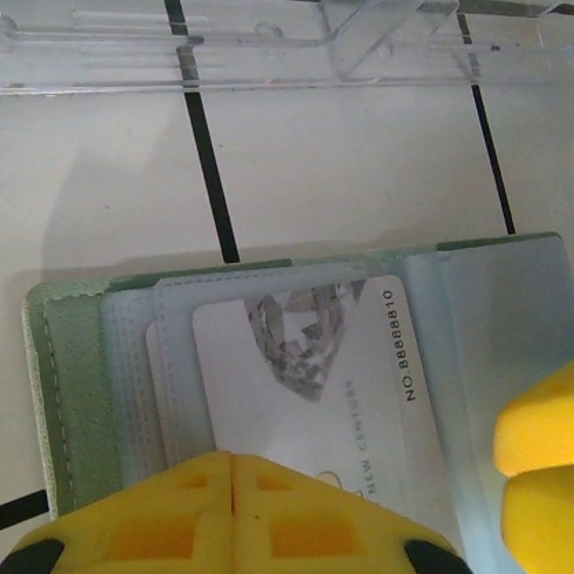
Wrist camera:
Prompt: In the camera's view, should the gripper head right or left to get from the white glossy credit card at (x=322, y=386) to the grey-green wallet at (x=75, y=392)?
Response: left

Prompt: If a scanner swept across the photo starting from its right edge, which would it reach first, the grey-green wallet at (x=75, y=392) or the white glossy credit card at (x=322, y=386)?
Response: the white glossy credit card

